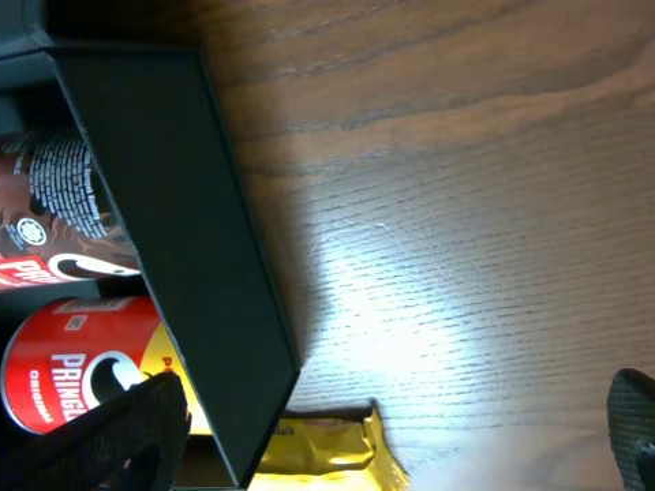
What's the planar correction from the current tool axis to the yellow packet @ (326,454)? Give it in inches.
1.5 in to the left and 5.7 in down
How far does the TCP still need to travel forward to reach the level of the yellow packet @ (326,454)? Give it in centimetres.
approximately 10.9 cm
